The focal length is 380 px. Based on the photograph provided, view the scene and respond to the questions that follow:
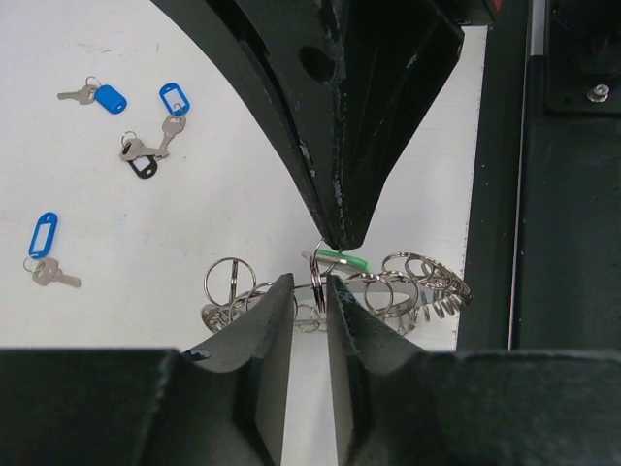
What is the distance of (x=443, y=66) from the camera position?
122 millimetres

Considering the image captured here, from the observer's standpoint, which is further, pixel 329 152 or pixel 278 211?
pixel 278 211

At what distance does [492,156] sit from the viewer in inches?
12.25

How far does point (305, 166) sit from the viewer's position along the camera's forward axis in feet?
0.391

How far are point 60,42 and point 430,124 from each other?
1.482 ft

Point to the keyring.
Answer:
[427,282]

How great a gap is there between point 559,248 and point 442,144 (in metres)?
0.119

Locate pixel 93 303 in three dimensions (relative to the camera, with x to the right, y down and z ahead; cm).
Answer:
(-19.1, 5.6, 32.8)

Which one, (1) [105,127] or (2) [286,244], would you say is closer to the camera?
(2) [286,244]

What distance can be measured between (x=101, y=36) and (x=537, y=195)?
0.498 metres

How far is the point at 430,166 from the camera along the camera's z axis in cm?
31.3

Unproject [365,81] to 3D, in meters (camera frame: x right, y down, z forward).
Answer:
(0.015, -0.044, 0.106)

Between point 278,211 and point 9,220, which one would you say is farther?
point 9,220

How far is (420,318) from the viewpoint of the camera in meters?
0.274

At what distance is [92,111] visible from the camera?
40.8 cm

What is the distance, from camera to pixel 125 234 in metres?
0.346

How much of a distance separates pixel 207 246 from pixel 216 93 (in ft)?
0.533

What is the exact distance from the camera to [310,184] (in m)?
0.124
